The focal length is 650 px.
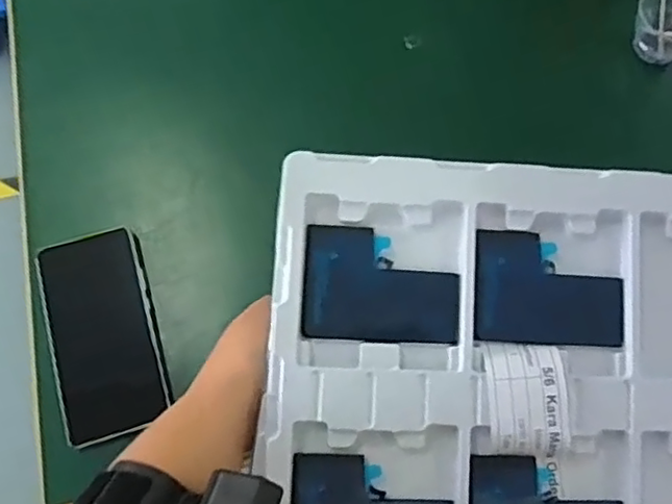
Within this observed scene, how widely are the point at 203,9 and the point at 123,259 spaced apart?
0.30m

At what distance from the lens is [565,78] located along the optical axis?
0.63m

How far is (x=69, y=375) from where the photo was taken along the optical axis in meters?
0.52

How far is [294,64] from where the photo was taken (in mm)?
714

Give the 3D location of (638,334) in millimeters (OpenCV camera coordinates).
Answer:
(180, 49, 365)

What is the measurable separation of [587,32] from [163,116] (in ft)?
1.42

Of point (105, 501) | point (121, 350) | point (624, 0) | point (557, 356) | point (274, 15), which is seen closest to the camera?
point (105, 501)

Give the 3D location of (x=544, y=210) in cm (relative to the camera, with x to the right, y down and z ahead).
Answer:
(12.6, -2.5, 37.9)

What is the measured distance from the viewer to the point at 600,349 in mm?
373

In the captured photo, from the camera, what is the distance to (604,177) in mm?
380

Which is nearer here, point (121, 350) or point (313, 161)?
point (313, 161)

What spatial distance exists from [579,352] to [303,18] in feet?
1.62

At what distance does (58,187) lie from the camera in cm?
60.4

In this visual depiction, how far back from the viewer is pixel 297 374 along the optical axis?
36.6 cm

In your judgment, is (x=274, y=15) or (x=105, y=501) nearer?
(x=105, y=501)

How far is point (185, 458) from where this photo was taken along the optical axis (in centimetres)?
33.7

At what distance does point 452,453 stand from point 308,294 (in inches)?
4.86

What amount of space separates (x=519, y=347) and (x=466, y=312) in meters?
0.04

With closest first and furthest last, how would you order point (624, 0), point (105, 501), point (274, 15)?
point (105, 501) < point (624, 0) < point (274, 15)

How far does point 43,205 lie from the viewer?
591mm

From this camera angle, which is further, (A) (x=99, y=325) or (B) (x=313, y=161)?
(A) (x=99, y=325)

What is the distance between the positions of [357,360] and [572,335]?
130 millimetres

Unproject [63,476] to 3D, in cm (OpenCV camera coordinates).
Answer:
(-19.9, 16.7, 50.4)
